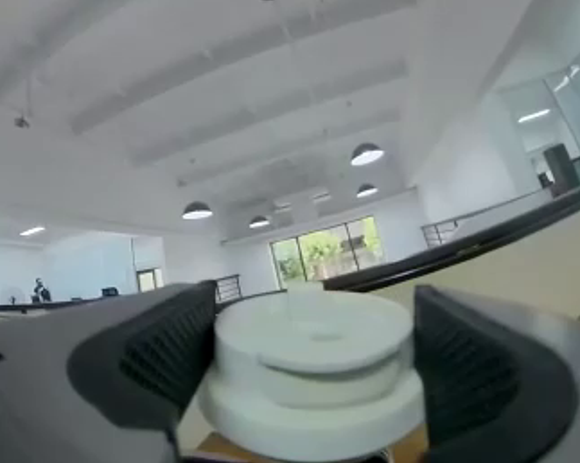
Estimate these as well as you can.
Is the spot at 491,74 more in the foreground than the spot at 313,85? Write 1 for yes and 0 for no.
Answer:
1
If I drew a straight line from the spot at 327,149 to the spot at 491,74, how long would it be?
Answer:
That's roughly 3.54m.
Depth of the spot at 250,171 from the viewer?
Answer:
That's 5.51m.
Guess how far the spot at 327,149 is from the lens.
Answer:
5.23m from the camera.
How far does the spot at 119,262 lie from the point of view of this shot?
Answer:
5.96m.
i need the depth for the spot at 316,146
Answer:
5.08m, roughly.
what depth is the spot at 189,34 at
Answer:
The depth is 2.48m.
